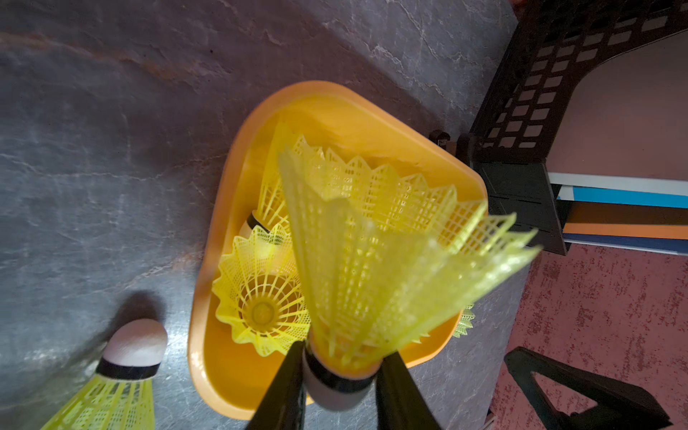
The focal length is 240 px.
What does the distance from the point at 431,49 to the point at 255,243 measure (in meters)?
0.245

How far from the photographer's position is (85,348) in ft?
0.422

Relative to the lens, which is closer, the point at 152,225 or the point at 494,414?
the point at 152,225

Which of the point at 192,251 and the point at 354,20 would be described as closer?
the point at 192,251

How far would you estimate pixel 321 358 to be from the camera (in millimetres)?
71

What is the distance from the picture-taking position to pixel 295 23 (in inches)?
6.35

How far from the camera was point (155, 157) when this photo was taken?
0.431ft

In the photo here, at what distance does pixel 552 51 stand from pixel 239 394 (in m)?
0.433

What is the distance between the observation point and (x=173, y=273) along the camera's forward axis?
14.7 cm

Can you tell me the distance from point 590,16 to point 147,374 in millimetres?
505

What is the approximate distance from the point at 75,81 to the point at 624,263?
0.852 m

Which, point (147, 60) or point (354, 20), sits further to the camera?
point (354, 20)

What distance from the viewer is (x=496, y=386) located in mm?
660

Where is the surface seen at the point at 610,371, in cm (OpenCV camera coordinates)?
(57.0, 31.3, 51.0)

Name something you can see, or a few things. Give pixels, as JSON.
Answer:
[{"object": "held shuttlecock", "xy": [371, 260]}]

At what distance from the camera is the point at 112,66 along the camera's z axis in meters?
0.116

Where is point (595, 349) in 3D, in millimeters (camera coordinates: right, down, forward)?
(561, 282, 532)

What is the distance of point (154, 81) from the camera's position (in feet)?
0.412
